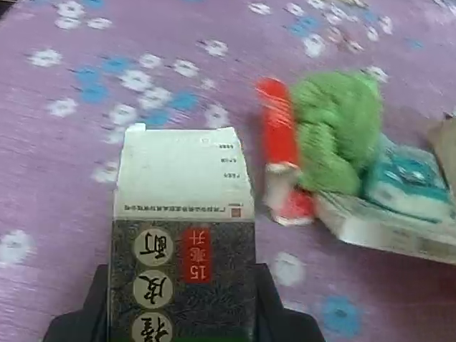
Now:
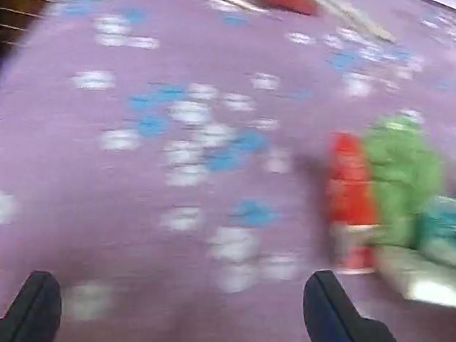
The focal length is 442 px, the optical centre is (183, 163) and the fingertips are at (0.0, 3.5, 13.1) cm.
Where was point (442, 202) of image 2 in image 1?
[396, 149]
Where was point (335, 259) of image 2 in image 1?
[268, 209]
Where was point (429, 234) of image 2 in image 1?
[375, 180]
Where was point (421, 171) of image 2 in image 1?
[356, 112]
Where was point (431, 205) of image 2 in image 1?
[381, 152]
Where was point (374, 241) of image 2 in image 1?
[311, 189]
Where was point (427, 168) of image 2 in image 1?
[361, 107]
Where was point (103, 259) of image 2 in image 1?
[32, 209]
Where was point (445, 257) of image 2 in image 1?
[395, 204]
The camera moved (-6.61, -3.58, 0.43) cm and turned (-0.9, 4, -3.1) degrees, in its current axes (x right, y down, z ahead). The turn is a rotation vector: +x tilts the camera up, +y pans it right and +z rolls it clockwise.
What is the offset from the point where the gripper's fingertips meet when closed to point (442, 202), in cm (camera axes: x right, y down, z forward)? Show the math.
In image 1: (396, 149)
Lens distortion: too large to triangulate
Depth ≈ 29.8 cm
Right of the camera ≈ 20.1 cm
Down from the camera ≈ 3.0 cm
From the fingertips = (right, down, depth) − fingertips = (20.1, 3.0, 29.8) − (0.0, 3.5, 13.1) = (20.1, -0.5, 16.7) cm
Between the fingers? no
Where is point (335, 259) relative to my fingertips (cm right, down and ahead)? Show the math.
In image 1: (268, 209)
Lens distortion: too large to triangulate
Depth ≈ 27.3 cm
Right of the camera ≈ 10.0 cm
Down from the camera ≈ 6.3 cm
From the fingertips = (right, down, depth) − fingertips = (10.0, 6.3, 27.3) − (0.0, 3.5, 13.1) = (10.0, 2.8, 14.2) cm
Between the fingers? no
